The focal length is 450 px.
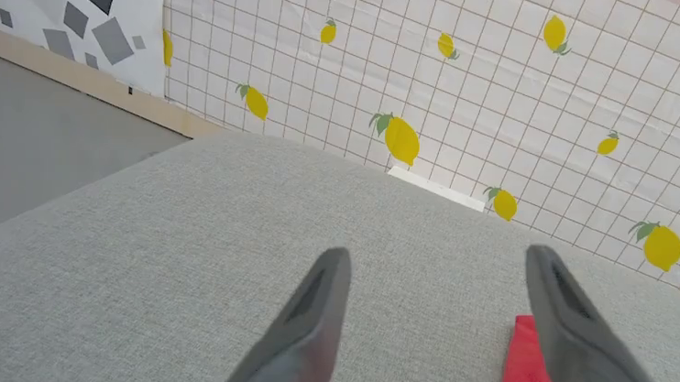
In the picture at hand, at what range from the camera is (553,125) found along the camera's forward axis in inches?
32.39

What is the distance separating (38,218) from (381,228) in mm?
229

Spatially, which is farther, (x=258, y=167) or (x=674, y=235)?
(x=674, y=235)

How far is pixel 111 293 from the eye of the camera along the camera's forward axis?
26.5 cm

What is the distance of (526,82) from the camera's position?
81.6 centimetres

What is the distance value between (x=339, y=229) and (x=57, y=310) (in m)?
0.179

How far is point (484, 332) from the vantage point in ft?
0.900

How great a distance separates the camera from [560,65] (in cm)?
78.1

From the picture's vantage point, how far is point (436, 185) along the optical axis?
961 mm

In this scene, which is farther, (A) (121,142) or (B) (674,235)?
(A) (121,142)

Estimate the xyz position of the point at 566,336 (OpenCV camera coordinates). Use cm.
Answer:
(4.1, 2.6, 7.4)

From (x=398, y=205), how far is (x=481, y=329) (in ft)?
0.511

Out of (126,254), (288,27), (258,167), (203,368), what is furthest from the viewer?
(288,27)

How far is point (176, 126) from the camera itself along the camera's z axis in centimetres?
119.2

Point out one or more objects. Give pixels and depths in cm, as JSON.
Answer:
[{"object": "lemon-patterned panel", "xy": [522, 52], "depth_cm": 80.0}]

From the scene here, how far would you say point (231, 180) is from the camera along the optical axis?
397mm

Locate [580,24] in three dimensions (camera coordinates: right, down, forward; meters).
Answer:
(0.418, -0.296, 0.745)

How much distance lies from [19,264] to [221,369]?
0.451 feet
